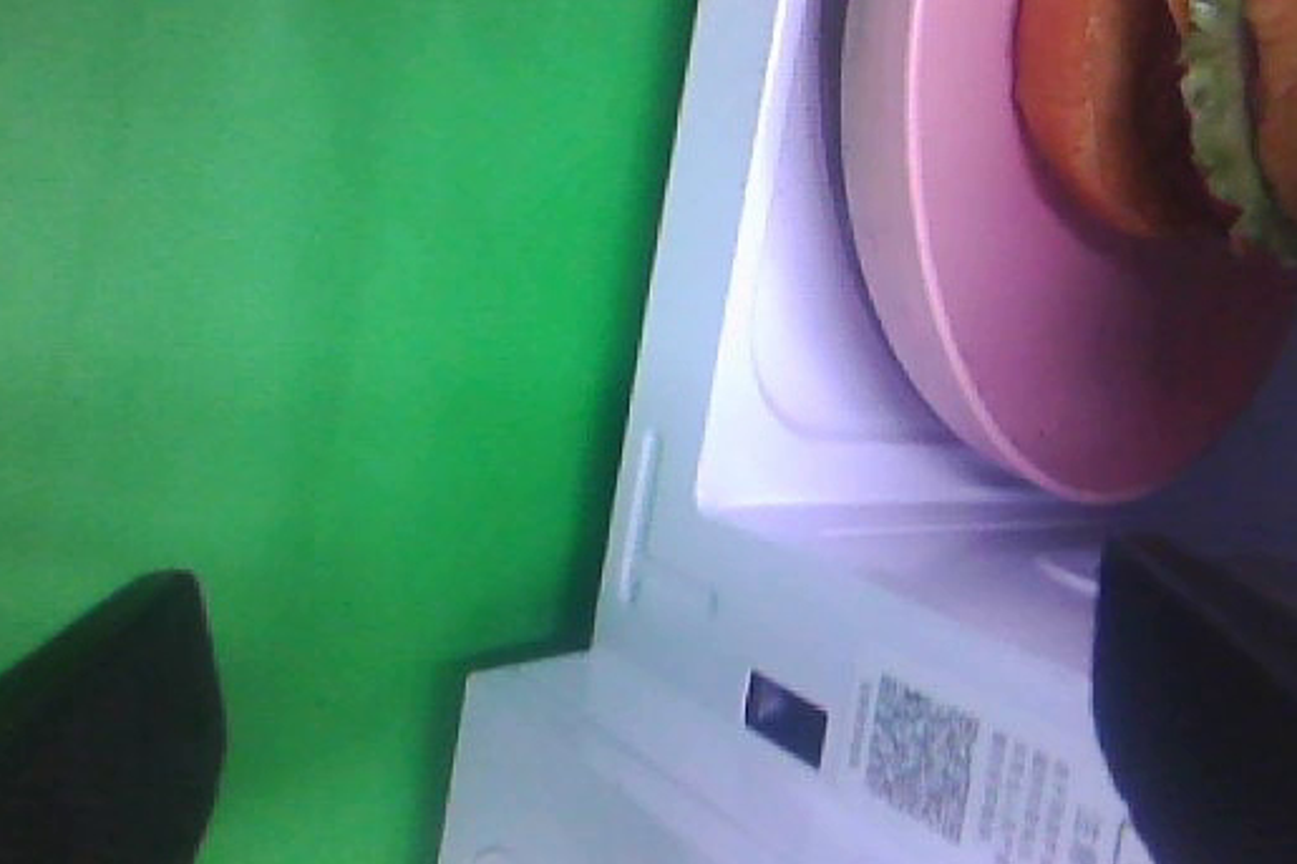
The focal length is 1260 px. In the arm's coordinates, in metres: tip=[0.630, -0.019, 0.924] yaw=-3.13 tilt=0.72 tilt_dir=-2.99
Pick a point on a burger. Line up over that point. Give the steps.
Burger: pixel (1242, 8)
Where the gripper would land: (66, 309)
Gap right in the image ~ 0.194 m
Gap up in the image ~ 0.055 m
Image right, in the arm's axes = (cos(yaw), sin(yaw)) = (cos(-3.13), sin(-3.13)) = (-1.000, -0.012)
Image up, in the arm's axes = (-sin(yaw), cos(yaw)) = (0.012, -1.000)
Move = gap right * image right + gap up * image up = 0.194 * (-1.000, -0.012) + 0.055 * (0.012, -1.000) = (-0.193, -0.057) m
Goal = tip + move = (0.630, -0.019) + (-0.193, -0.057) = (0.437, -0.076) m
Distance to move = sqrt((-0.193)**2 + (-0.057)**2) = 0.201 m
Lined up before moving (within 0.02 m)? 0.201 >= 0.02, so no
